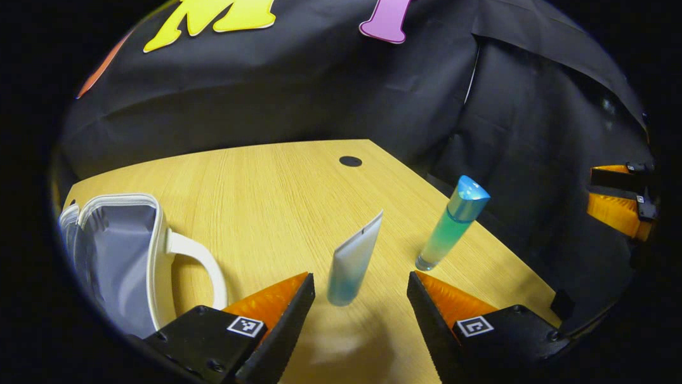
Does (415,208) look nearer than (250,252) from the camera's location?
No

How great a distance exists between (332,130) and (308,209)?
336 millimetres

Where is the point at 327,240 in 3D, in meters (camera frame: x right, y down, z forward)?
(-0.019, 0.073, 0.264)

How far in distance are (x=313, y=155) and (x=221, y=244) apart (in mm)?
320

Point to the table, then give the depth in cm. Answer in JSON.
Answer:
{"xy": [265, 178], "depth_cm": 36.4}

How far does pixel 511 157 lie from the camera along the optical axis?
0.57m

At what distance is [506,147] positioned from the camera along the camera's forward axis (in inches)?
22.60

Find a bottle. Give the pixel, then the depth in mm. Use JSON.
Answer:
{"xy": [452, 223], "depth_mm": 174}

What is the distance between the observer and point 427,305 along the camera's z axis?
90 millimetres

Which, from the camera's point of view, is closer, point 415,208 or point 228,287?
point 228,287

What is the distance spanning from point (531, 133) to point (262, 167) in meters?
0.91

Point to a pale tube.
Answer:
(354, 260)

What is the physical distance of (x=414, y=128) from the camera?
2.078 feet

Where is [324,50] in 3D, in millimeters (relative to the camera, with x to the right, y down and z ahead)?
(-54, -393, 384)

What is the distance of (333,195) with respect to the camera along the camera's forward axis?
0.35 meters

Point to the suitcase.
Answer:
(119,260)

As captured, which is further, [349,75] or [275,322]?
[349,75]

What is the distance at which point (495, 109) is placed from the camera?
1.744ft

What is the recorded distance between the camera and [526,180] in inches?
21.65

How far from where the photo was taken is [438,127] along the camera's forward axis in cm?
63.7

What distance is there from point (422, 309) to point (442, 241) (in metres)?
0.12
